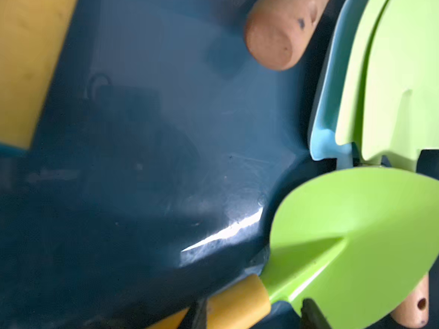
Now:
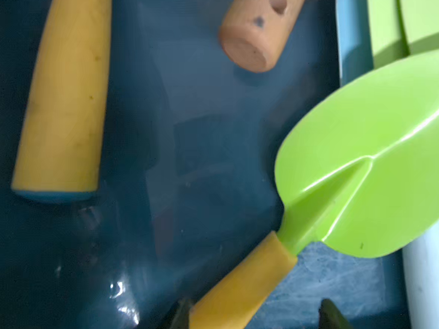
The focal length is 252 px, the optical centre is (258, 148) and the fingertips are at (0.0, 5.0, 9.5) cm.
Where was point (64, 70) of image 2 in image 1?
out of view
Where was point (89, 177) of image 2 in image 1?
[29, 129]
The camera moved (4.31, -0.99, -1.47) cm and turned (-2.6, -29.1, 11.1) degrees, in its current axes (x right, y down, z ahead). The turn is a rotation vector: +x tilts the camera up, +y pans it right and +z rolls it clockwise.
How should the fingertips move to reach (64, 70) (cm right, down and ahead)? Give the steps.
Match in image 1: out of view, so can't triangulate
Estimated depth ≈ 8.7 cm
Right of the camera ≈ -6.7 cm
Down from the camera ≈ -2.5 cm
From the fingertips = (right, down, depth) - fingertips = (-6.7, -2.5, 8.7) - (0.0, 5.0, 9.5) = (-6.7, -7.5, -0.8) cm
Would closing now pinch that exact spot? no
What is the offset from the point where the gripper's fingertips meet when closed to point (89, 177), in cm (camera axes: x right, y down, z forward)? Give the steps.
Match in image 1: (29, 129)
Lens distortion: small
With the camera's turn undone = (29, 129) rotated by (2.6, 29.1, -11.1) degrees = (198, 146)
Disparity in x = 198 - 89 = 109 px
Pixels from centre = 198 - 258 = -60 px
Depth = (focal length * move right - pixels from centre * move ahead) / disparity = (252 * 4.31 - (-60) * (-1.47)) / 109 = (1086.12 - 88.2) / 109 = 997.92 / 109 = 9.2 cm
Right of the camera = (x - centre x) * depth / focal length = (89 - 258) * 9.2 / 252 = -6.2 cm
Down from the camera = (y - centre y) * depth / focal length = (177 - 148) * 9.2 / 252 = 1.1 cm
From the fingertips = (right, down, depth) - fingertips = (-6.2, 1.1, 9.2) - (0.0, 5.0, 9.5) = (-6.2, -3.9, -0.3) cm
Would closing now pinch that exact spot? no
